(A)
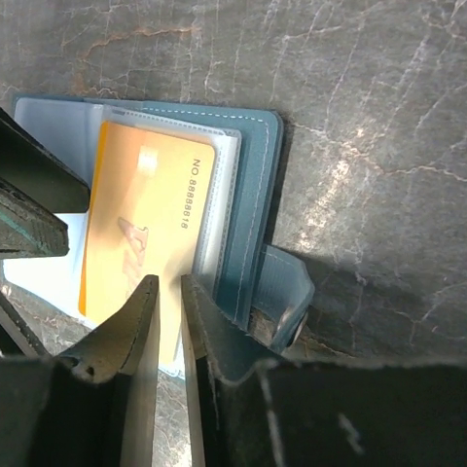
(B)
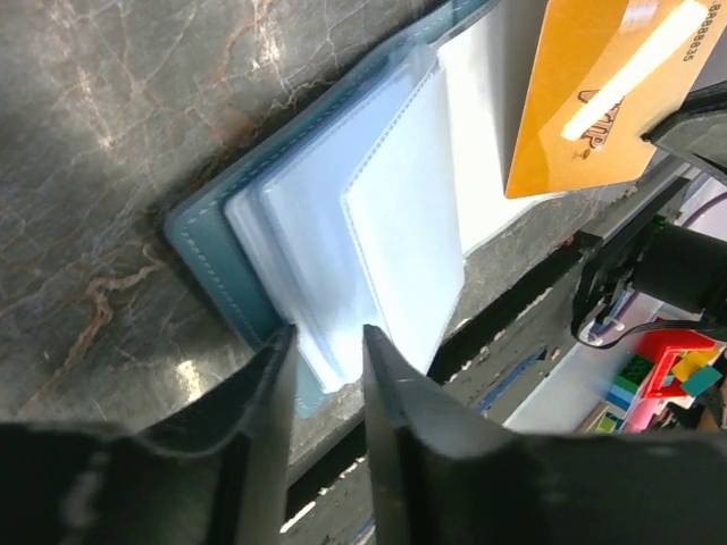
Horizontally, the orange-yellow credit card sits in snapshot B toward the right.
